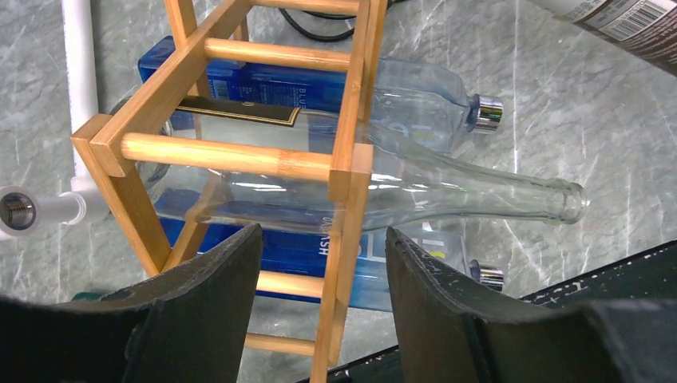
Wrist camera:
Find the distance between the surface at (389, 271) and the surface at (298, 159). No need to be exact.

6 centimeters

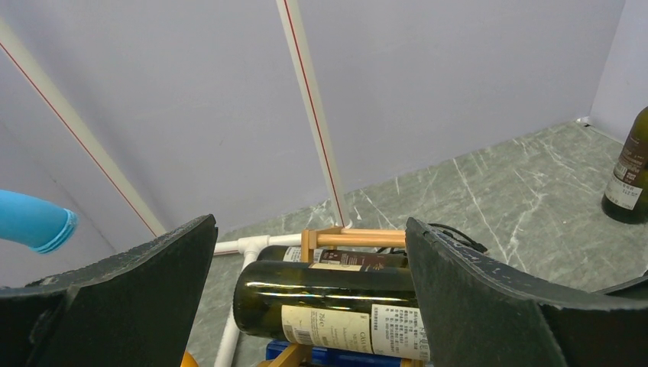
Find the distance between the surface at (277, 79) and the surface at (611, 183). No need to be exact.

61 centimeters

